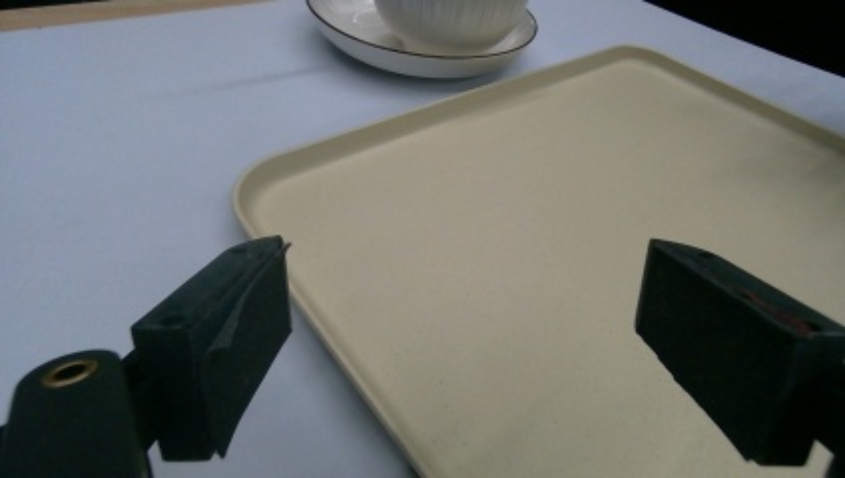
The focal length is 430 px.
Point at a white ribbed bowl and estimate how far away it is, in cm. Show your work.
Position in the image: (453, 26)
Endpoints: (389, 26), (515, 26)
Apparent size = 515 - 389 = 126 px
Actual size ~ 8.6 cm
Distance from the camera = focal length * actual size / apparent size = 430 * 8.6 / 126 = 29.3 cm
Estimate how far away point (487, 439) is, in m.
0.149
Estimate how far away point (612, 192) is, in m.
0.254
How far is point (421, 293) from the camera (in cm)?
18.8
